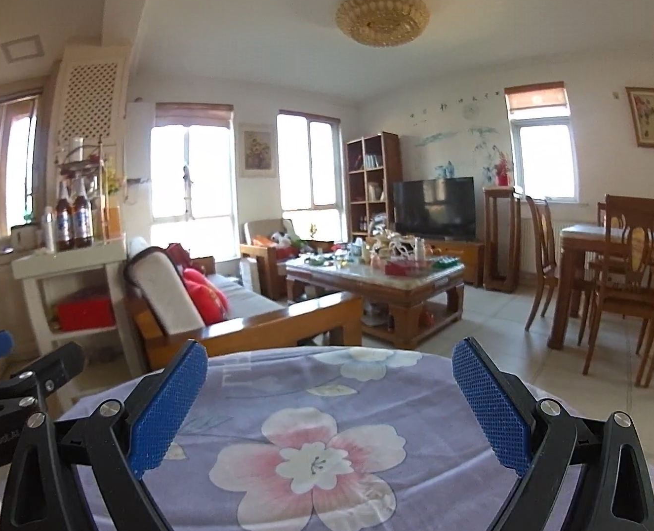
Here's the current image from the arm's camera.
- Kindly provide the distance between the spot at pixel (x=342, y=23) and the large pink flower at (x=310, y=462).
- 9.6 ft.
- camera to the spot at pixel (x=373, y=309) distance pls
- 7.6 ft.
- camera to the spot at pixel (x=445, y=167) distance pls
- 12.6 ft.
